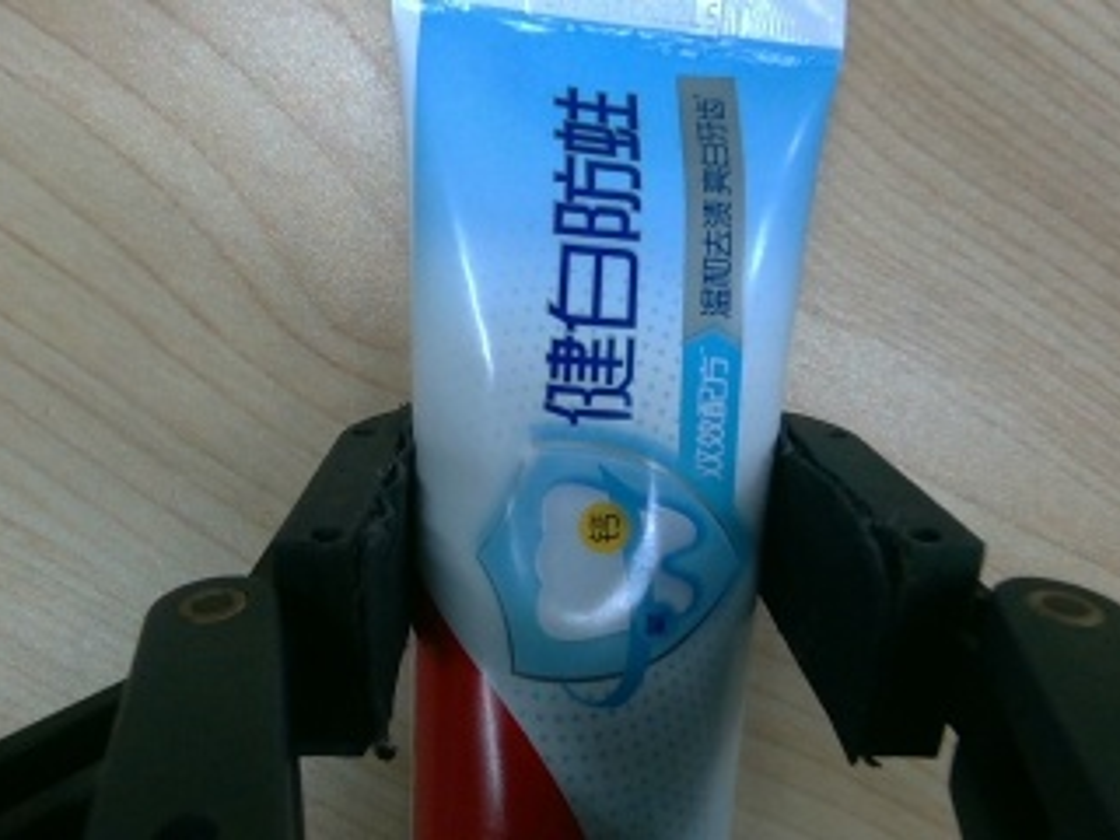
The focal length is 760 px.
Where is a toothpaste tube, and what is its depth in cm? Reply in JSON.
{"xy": [617, 117], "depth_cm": 9.3}
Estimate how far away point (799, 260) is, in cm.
8.4
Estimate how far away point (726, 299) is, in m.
0.091
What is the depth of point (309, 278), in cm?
10.7
